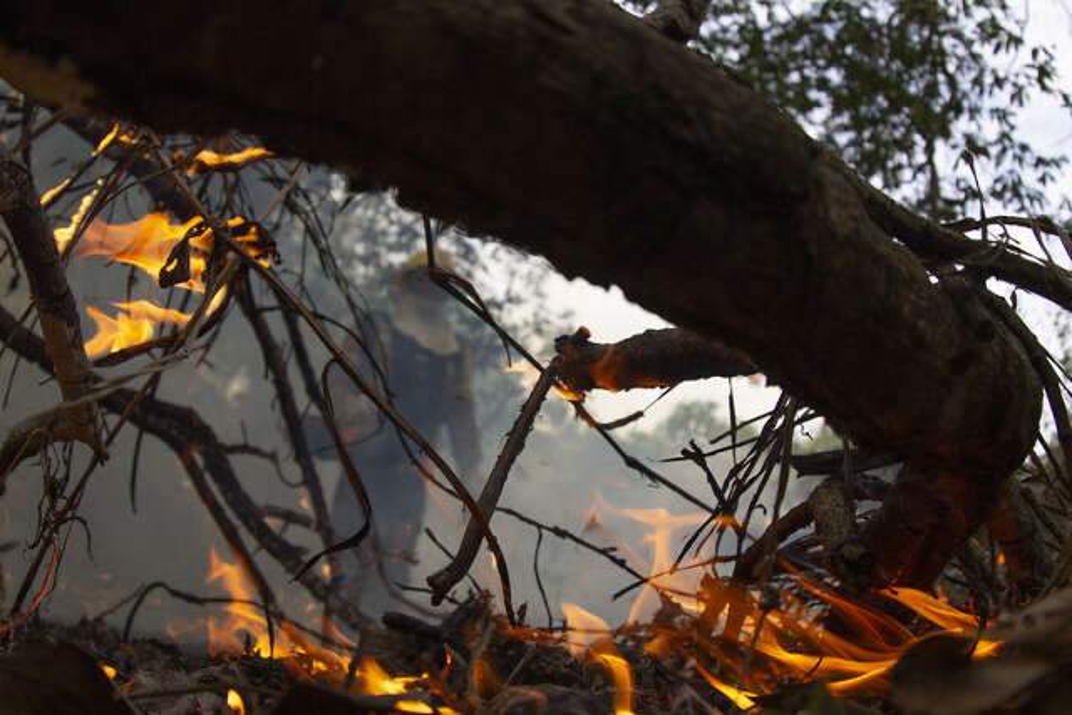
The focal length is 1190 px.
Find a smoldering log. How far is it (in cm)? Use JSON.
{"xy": [647, 360], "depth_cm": 114.0}
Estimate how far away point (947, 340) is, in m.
0.761
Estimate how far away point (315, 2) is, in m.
0.624
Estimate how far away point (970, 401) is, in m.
0.778
